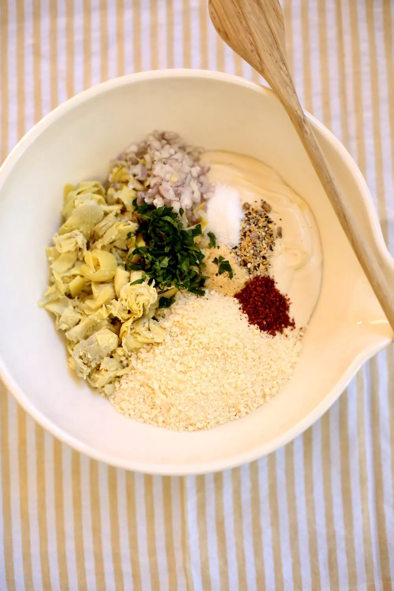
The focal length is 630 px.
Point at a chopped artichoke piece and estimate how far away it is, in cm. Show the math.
Pixel: (138, 295)
Opposite edges: (138, 270), (138, 317)
Size in pixels = 317 - 270 = 47 px
Physical size ≈ 2.8 cm
Distance = focal length * physical size / size in pixels = 630 * 2.8 / 47 = 37.5 cm
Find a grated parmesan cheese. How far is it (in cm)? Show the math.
Pixel: (204, 367)
Opposite edges: (110, 399), (300, 333)
Size in pixels = sqrt((300 - 110)^2 + (399 - 333)^2) = 201 px
Physical size ≈ 12.1 cm
Distance = focal length * physical size / size in pixels = 630 * 12.1 / 201 = 37.9 cm
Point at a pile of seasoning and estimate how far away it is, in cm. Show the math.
Pixel: (255, 238)
Opposite edges: (253, 276), (261, 200)
Size in pixels = sqrt((261 - 253)^2 + (276 - 200)^2) = 76 px
Physical size ≈ 4.8 cm
Distance = focal length * physical size / size in pixels = 630 * 4.8 / 76 = 39.8 cm
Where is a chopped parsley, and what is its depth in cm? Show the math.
Pixel: (168, 251)
Opposite edges: (135, 199), (197, 295)
Size in pixels = sqrt((197 - 135)^2 + (295 - 199)^2) = 114 px
Physical size ≈ 7.0 cm
Distance = focal length * physical size / size in pixels = 630 * 7.0 / 114 = 38.7 cm
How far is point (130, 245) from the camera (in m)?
0.402
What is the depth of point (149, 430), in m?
0.383
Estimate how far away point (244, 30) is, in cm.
36.3
